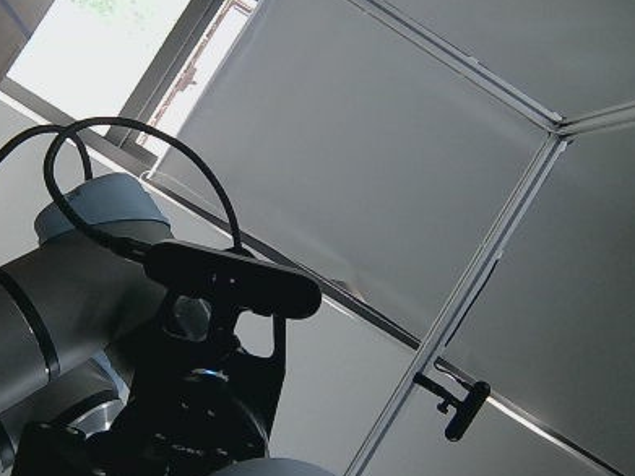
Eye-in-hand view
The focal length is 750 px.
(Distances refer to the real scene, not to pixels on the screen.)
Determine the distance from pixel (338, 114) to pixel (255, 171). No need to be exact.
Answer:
About 0.3 metres apart.
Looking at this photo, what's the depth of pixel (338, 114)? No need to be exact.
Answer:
2.6 metres, roughly.
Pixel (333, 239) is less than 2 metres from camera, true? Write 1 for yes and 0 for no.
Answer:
0
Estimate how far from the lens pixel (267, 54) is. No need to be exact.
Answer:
Its depth is about 2.5 metres.
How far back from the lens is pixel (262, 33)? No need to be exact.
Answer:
That's 2.5 metres.
